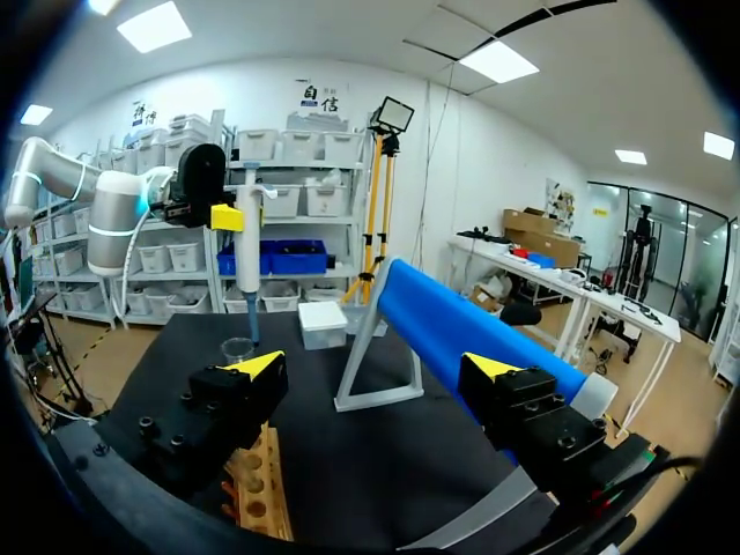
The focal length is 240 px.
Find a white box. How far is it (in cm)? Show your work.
Location: (322, 318)
Endpoints: (301, 327), (347, 322)
Size in pixels = √((347 - 301)² + (327 - 322)²) = 46 px
Real size ≈ 10.6 cm
Depth = focal length · real size / size in pixels = 240 · 10.6 / 46 = 55.3 cm
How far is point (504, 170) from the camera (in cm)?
280.8
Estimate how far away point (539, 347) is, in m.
0.119
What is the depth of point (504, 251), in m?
1.950
